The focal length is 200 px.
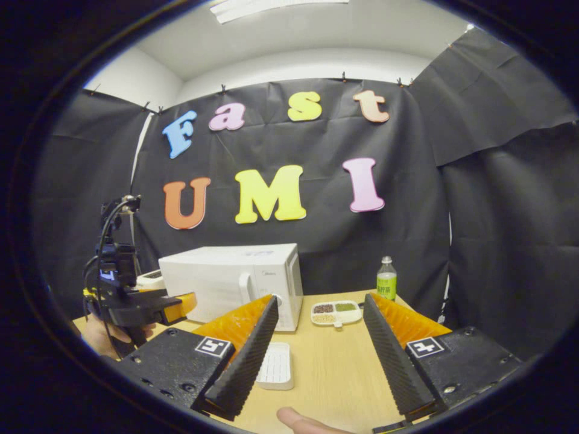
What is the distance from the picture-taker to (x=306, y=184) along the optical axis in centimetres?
89.3

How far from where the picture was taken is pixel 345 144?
85.9cm

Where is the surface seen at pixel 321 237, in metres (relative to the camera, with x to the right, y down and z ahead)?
(0.140, 0.102, 0.842)

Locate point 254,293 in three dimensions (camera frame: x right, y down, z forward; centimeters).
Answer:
(-9.8, 22.4, 46.1)

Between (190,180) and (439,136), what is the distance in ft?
4.38

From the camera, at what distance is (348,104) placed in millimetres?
874

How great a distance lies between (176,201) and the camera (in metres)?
0.93

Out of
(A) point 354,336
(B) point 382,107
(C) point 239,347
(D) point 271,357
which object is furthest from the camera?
(B) point 382,107

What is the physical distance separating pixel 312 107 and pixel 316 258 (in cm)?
91.3

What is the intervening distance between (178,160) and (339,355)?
1215mm

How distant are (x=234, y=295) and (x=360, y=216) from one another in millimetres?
631

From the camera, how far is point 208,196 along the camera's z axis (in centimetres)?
95.2

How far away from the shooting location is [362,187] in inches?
32.40

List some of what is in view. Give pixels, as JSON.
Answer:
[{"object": "ribbed white tray", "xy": [276, 366]}]

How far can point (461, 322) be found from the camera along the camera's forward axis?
19.79 inches

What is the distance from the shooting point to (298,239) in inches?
34.23

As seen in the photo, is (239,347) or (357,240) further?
(357,240)

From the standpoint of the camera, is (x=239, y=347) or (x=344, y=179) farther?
(x=344, y=179)
